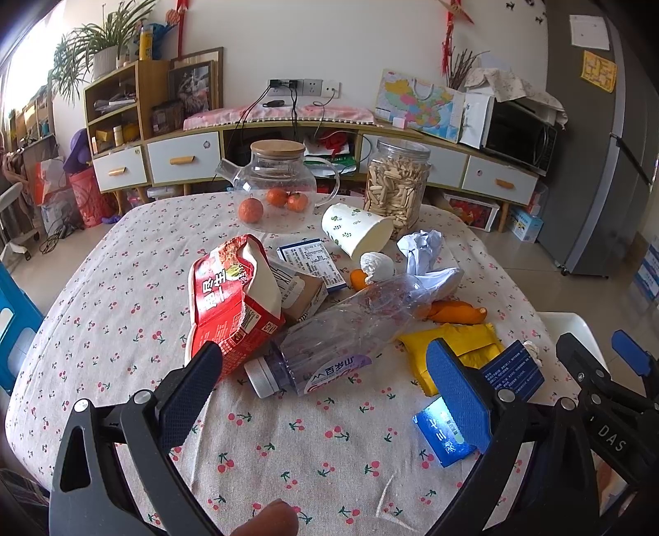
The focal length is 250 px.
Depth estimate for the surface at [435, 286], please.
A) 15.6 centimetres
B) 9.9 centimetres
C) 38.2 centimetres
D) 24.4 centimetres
D) 24.4 centimetres

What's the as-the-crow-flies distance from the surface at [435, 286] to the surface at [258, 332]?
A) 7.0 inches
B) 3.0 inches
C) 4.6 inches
A) 7.0 inches

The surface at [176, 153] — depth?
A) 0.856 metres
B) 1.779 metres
A) 0.856 metres

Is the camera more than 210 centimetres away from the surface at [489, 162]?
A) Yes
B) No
B) No

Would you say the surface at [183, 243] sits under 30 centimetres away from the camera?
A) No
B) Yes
A) No

